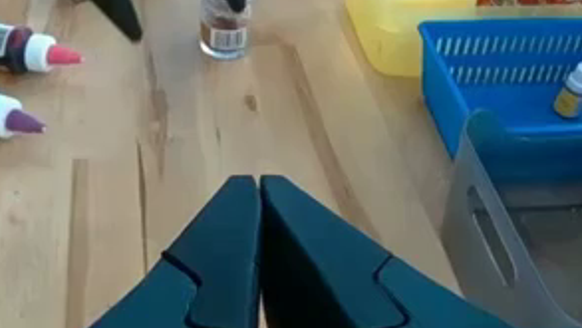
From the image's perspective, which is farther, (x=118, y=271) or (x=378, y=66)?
(x=378, y=66)

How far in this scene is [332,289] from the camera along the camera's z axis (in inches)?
2.76

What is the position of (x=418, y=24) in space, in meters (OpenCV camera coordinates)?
(0.087, -0.098, 0.457)

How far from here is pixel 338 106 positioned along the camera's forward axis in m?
0.479

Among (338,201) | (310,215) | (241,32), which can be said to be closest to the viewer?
(310,215)

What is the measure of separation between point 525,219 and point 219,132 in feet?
0.662

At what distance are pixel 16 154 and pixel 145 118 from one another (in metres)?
0.091

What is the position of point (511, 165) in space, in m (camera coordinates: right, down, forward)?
(0.131, 0.000, 0.411)

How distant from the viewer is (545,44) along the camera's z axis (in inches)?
19.23

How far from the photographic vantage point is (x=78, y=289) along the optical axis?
35.2 centimetres

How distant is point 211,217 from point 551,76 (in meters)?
0.473

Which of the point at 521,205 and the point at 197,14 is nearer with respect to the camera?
the point at 521,205

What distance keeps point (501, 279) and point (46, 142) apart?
0.946ft

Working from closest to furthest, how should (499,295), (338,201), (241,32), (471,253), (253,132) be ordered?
(499,295)
(471,253)
(338,201)
(253,132)
(241,32)

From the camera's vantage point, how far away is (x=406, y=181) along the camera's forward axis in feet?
1.429

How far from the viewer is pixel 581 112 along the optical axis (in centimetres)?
49.1

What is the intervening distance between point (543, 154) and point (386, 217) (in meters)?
0.099

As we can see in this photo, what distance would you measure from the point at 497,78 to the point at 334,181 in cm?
16.2

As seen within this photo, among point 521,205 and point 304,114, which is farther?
point 304,114

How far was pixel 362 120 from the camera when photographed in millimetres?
470

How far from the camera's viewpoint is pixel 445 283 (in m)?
0.385

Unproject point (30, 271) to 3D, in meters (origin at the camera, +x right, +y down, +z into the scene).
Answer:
(-0.147, 0.061, 0.355)

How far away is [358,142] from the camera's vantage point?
45.5cm
